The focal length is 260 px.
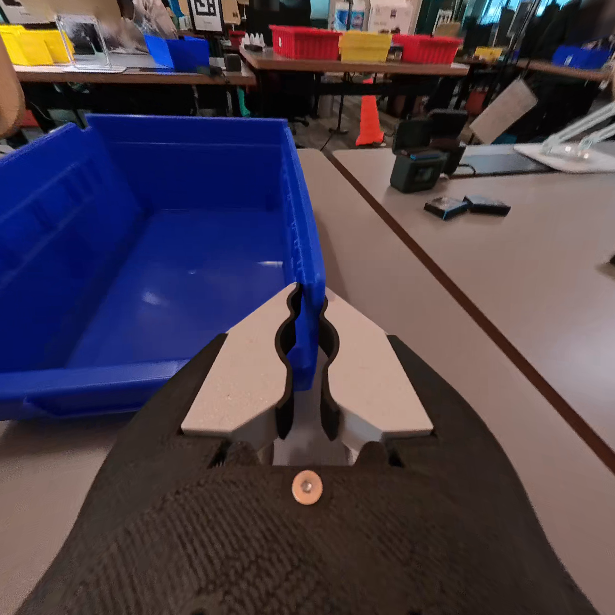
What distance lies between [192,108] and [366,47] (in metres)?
0.961

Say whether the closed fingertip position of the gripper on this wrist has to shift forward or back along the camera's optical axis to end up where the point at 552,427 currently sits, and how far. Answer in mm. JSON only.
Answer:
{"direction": "forward", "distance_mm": 27}

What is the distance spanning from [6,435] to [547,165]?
0.907m

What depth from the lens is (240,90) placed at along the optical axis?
5.274 ft

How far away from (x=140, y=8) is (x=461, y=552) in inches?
93.80

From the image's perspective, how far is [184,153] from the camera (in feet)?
0.987

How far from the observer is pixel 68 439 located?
0.514 ft

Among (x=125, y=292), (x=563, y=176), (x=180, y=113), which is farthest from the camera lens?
(x=180, y=113)

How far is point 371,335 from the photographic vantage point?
0.308ft

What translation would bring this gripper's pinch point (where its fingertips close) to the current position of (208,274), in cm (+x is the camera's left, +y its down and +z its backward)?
(10.2, -2.0, -11.4)

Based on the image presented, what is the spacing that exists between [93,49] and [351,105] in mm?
4017

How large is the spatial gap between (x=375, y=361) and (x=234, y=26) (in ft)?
15.262

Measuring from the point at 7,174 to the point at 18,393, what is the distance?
16.6 centimetres

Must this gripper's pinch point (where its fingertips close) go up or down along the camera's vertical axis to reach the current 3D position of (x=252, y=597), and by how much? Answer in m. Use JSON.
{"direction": "down", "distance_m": 0.057}

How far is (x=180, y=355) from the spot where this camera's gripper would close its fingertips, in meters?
0.122

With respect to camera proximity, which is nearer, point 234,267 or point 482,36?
point 234,267

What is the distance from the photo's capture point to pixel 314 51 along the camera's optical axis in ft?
4.270

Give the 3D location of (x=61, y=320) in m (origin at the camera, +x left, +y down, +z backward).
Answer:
(0.199, 0.010, -0.209)

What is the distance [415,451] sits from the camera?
5.9 centimetres

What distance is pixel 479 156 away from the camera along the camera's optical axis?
1.921ft

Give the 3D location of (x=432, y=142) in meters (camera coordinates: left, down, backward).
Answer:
(-0.220, -0.289, -0.452)

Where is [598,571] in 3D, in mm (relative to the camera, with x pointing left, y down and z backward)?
(-147, 134, -130)

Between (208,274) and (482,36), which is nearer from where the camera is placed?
(208,274)

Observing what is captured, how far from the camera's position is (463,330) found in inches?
9.27

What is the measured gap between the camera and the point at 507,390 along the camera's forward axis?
0.197 m

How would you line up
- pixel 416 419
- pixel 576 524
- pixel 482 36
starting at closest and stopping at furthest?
pixel 416 419
pixel 576 524
pixel 482 36

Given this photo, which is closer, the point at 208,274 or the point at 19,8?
the point at 208,274
